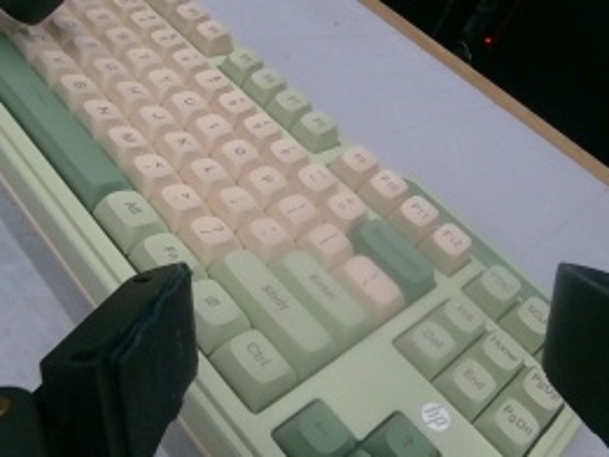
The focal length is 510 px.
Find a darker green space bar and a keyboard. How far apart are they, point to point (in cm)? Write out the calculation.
Darker green space bar: pixel (75, 155), depth ≈ 18.5 cm
Keyboard: pixel (381, 425), depth ≈ 15.7 cm
Offset in the image plane ≈ 14.2 cm
Depth offset = 18.5 - 15.7 = 2.8 cm
Distance = √(offset in the image plane² + depth offset²) = √(14.2² + 2.8²) = 14.5 cm
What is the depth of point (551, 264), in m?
0.30
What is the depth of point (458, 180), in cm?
33.0
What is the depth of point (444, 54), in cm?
54.2
